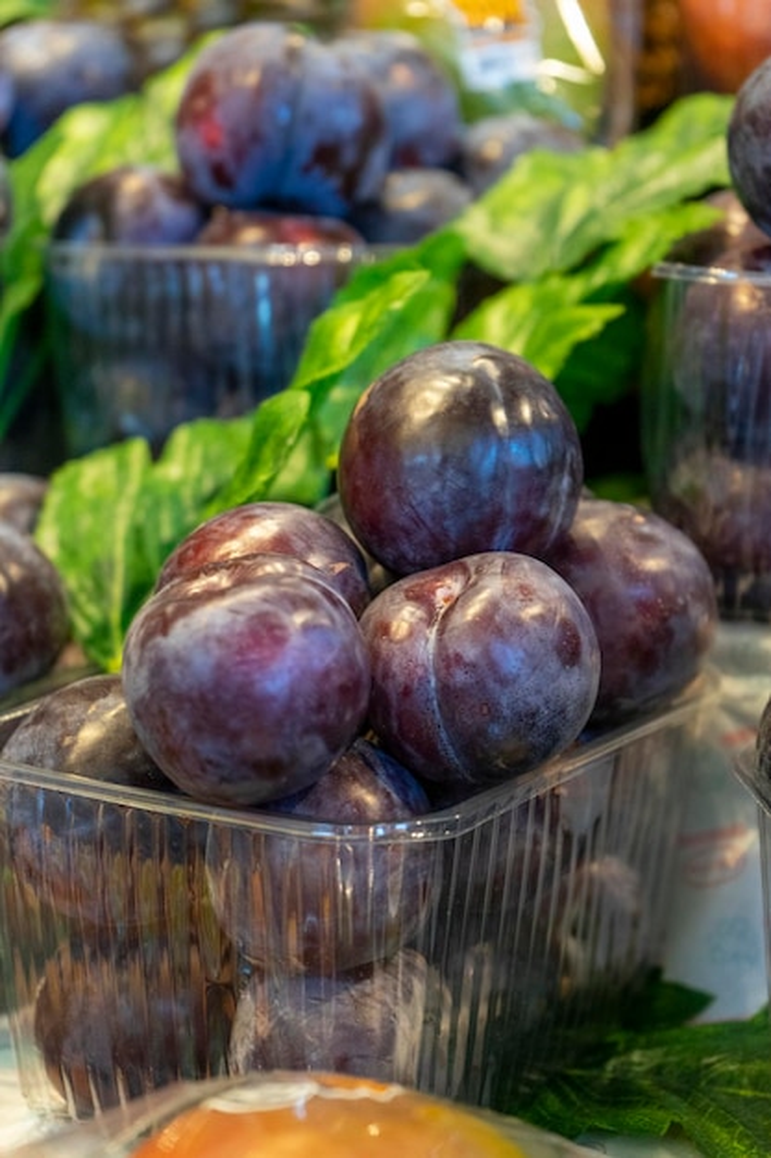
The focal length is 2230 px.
the plum pile in container @ (243,224) minus the dark red plum @ (246,679) depth: 286 millimetres
distance from the plum pile in container @ (243,224) to the surface at (705,886): 280 millimetres
dist the dark red plum @ (246,679) to the surface at (574,970): 145 millimetres
closest to lens, the surface at (540,899) or the surface at (58,263): the surface at (540,899)
depth to the surface at (705,886): 609 millimetres
estimated depth of the surface at (574,970): 558 millimetres
real distance the surface at (58,263) to the surface at (540,899): 332 millimetres
